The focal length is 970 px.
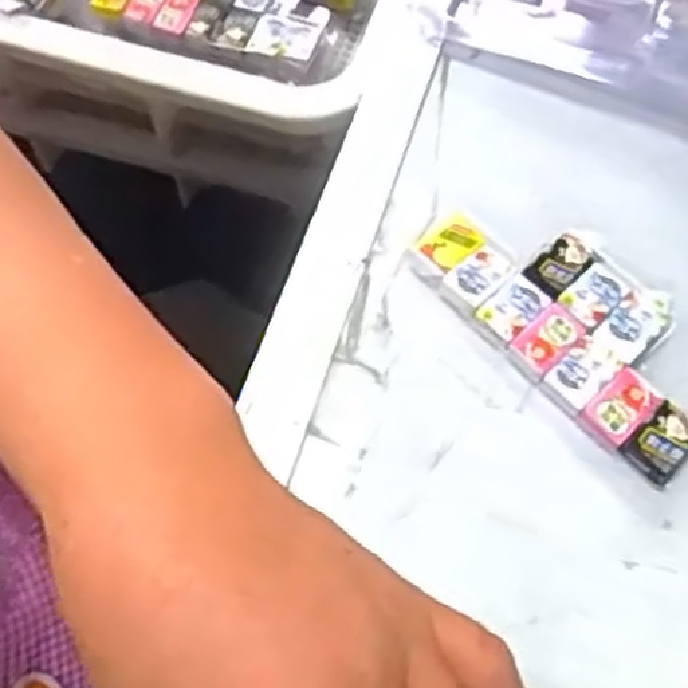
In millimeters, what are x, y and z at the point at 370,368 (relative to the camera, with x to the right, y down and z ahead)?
(10, 7, 345)

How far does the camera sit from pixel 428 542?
1.051ft

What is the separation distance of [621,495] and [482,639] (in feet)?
0.270

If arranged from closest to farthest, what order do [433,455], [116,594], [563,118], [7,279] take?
[116,594] → [7,279] → [433,455] → [563,118]

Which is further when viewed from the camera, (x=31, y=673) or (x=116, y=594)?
(x=31, y=673)

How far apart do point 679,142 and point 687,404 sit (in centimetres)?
12.0

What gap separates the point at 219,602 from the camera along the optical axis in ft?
0.781

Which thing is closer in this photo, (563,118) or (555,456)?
(555,456)

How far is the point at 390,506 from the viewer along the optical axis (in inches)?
12.74

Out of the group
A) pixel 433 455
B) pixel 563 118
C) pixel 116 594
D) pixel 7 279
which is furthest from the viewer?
pixel 563 118

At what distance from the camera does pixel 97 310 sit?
11.38 inches

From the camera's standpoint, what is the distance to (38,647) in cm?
35.3

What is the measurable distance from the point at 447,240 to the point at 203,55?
0.199 metres

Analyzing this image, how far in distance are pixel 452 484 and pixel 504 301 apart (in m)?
0.068

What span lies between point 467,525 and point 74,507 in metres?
0.126

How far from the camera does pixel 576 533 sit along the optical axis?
0.322 meters

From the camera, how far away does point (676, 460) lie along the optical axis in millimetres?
324

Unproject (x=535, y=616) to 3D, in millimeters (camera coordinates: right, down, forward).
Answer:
(59, 81, 311)

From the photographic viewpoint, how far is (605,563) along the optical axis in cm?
31.7

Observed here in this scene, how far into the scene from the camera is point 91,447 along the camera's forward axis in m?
0.260

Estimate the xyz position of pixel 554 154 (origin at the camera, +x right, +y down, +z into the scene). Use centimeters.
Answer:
(8.8, -7.9, 39.5)

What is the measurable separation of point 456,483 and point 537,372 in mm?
47

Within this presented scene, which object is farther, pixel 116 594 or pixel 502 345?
pixel 502 345
